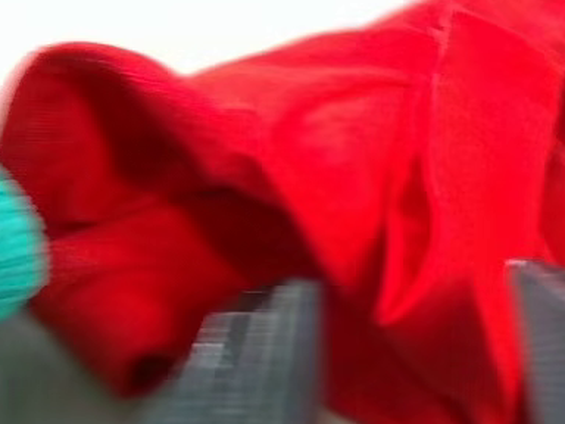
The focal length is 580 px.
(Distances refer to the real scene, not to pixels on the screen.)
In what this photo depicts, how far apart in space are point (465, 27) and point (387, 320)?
10.6 cm

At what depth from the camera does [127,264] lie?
3.97 inches

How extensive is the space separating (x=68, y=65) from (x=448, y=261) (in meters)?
0.069

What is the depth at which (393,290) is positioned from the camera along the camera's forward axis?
9.6cm

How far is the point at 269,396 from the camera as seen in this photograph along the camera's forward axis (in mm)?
62

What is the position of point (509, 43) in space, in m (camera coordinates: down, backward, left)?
(-0.050, -0.168, -0.067)

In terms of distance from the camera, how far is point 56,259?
0.324ft

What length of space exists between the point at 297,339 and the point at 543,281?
38 mm

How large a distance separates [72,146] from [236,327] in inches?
1.88

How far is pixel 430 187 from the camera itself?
0.110 metres

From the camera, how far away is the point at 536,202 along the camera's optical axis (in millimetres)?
131

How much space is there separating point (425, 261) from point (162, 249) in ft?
0.151

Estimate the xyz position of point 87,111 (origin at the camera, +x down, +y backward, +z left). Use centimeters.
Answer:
(-1.6, -10.0, 3.1)

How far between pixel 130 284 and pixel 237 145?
1.15 inches

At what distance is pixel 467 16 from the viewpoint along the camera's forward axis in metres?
0.168

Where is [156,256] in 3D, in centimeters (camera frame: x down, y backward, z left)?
(0.8, -10.4, 2.2)

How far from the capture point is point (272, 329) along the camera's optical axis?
0.234 ft

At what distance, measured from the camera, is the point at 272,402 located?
61mm
